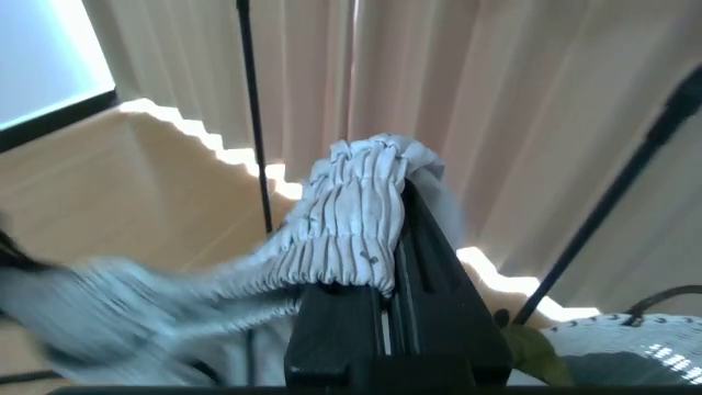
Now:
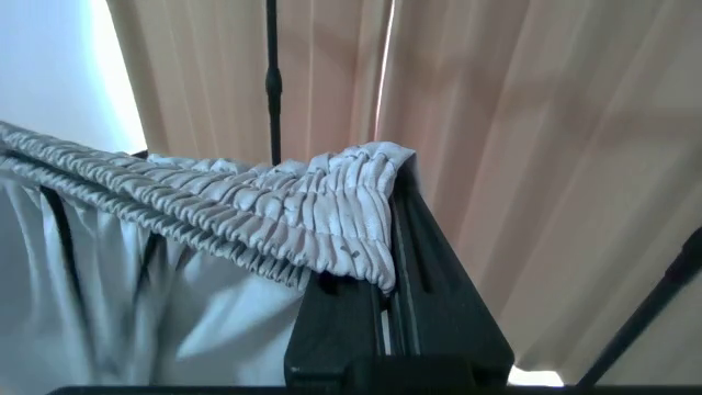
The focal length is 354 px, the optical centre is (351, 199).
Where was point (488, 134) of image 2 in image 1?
[472, 32]
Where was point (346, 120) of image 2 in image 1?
[322, 28]
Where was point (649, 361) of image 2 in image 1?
[618, 258]
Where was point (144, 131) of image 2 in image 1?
[107, 61]
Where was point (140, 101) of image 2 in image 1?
[98, 27]
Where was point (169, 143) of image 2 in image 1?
[136, 73]
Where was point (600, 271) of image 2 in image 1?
[578, 173]
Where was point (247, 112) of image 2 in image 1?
[216, 29]
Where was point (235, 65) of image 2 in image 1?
out of view
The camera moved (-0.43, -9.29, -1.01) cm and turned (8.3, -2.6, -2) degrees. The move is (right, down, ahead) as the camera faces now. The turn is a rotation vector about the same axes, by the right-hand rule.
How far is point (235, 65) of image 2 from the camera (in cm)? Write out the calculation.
Same point in image 1: out of view, so can't triangulate
Depth ≈ 116.2 cm
